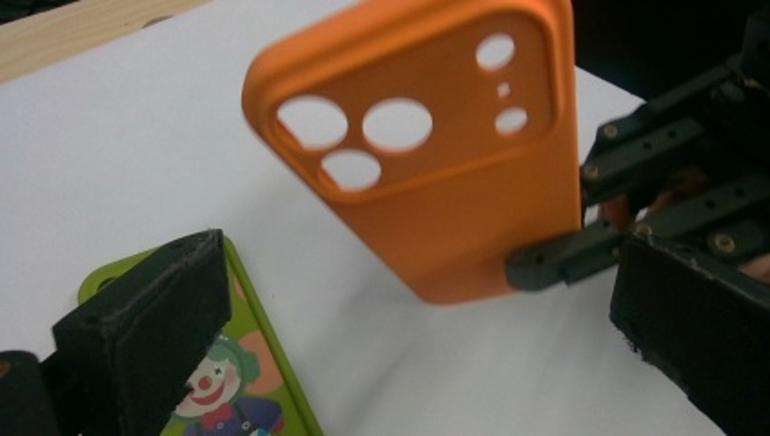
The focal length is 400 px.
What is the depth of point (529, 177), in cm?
11.5
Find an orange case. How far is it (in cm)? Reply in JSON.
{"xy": [463, 195], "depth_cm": 12.0}
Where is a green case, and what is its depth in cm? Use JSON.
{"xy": [247, 400], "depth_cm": 17.9}
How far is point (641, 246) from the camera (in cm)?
7.7
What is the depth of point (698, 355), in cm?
6.8
